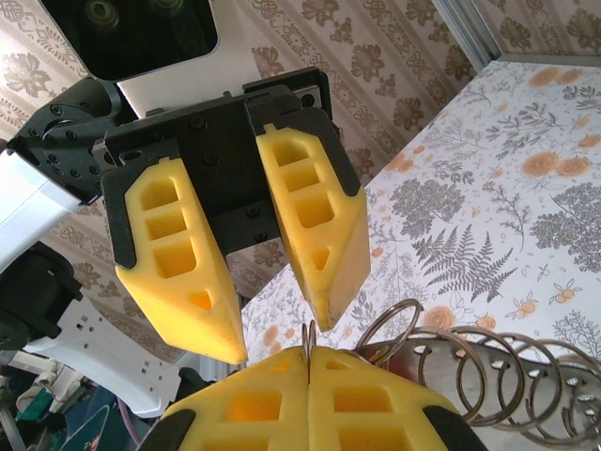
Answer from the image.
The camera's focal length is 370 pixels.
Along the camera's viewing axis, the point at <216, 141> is 13.9 centimetres out.
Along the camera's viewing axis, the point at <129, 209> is 11.1 centimetres out.
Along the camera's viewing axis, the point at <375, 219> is 64.7 centimetres out.
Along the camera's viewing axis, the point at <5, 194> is 24.9 centimetres out.
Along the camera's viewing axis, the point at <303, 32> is 65.0 centimetres out.
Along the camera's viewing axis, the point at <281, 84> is 15.2 centimetres out.
